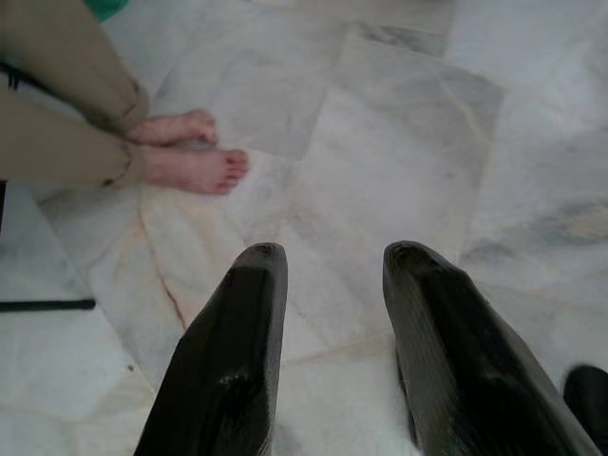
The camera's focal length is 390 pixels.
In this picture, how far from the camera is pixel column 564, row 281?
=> Its depth is about 64.6 cm.
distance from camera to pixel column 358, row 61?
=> It's 78.8 cm away.
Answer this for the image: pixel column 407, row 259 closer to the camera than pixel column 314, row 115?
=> yep
